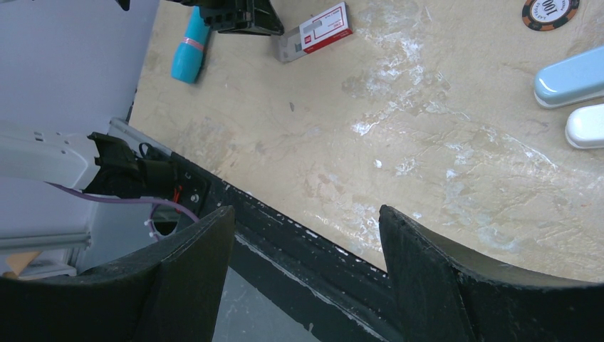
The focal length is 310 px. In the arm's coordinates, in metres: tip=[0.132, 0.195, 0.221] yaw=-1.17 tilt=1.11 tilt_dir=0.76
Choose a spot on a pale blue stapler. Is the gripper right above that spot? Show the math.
Pale blue stapler: pixel (569, 82)
Going straight down, the gripper lands at: (421, 231)
Error right in the picture ≈ 0.128 m
Error up in the picture ≈ 0.109 m
Picture right, in the arm's axes = (cos(yaw), sin(yaw)) = (cos(-1.17), sin(-1.17)) = (0.390, -0.921)
Picture up, in the arm's axes = (-sin(yaw), cos(yaw)) = (0.921, 0.390)
Move = error right · picture right + error up · picture up = 0.128 · (0.390, -0.921) + 0.109 · (0.921, 0.390) = (0.150, -0.075) m
Goal = tip + move = (0.132, 0.195) + (0.150, -0.075) = (0.282, 0.120) m
Length of the move = √(0.150² + (-0.075)²) = 0.168 m
Lined up (within 0.02 m)? 0.168 ≥ 0.02, so no
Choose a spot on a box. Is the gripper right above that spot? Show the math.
Box: pixel (323, 28)
Going straight down, the gripper lands at: (421, 231)
Error right in the picture ≈ -0.093 m
Error up in the picture ≈ 0.249 m
Picture right, in the arm's axes = (cos(yaw), sin(yaw)) = (cos(-1.17), sin(-1.17)) = (0.390, -0.921)
Picture up, in the arm's axes = (-sin(yaw), cos(yaw)) = (0.921, 0.390)
Move = error right · picture right + error up · picture up = -0.093 · (0.390, -0.921) + 0.249 · (0.921, 0.390) = (0.193, 0.183) m
Goal = tip + move = (0.132, 0.195) + (0.193, 0.183) = (0.325, 0.378) m
Length of the move = √(0.193² + 0.183²) = 0.266 m
Lined up (within 0.02 m)? 0.266 ≥ 0.02, so no
